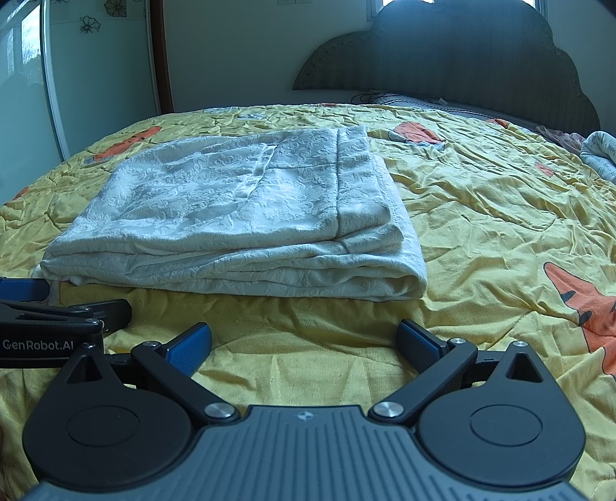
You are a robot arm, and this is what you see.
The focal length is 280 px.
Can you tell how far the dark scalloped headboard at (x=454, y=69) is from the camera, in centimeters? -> 111.4
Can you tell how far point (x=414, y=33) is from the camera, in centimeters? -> 104.2
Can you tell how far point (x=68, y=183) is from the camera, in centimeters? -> 35.8
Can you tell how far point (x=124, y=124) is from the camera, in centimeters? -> 111.0
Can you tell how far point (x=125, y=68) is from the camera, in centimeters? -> 100.2
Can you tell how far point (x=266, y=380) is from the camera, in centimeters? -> 12.6
